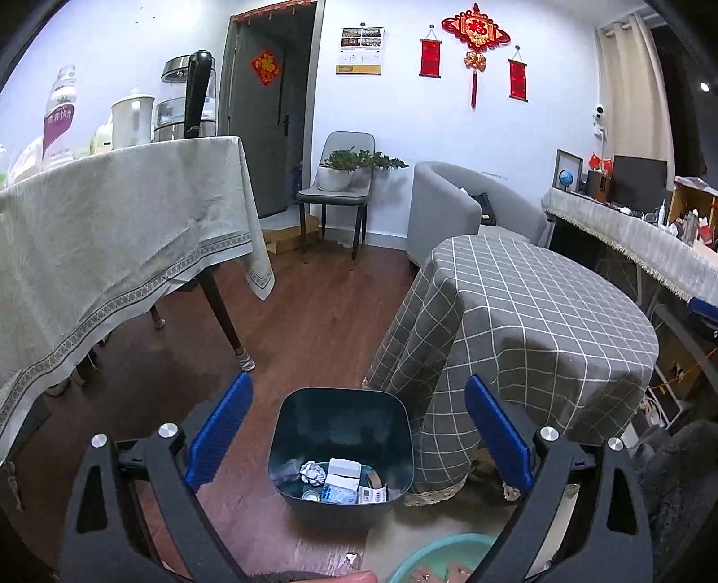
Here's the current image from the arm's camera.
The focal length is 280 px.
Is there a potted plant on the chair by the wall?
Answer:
Yes, a green potted plant is sitting on the chair.
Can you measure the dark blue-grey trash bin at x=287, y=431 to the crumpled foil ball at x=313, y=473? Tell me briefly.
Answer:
6.8 inches or so.
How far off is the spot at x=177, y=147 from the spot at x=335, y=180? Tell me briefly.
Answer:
I'd say 48.2 inches.
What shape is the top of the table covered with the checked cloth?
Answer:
Round
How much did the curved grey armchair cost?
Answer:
Can't tell from the photo
